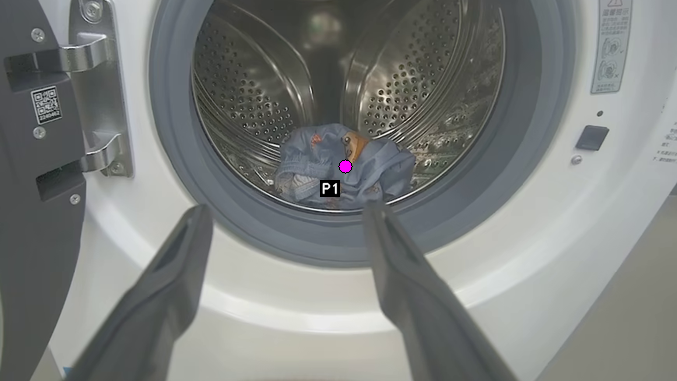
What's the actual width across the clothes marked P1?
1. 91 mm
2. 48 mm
1
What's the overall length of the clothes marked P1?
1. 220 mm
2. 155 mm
2
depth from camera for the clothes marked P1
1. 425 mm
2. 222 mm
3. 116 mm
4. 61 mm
1
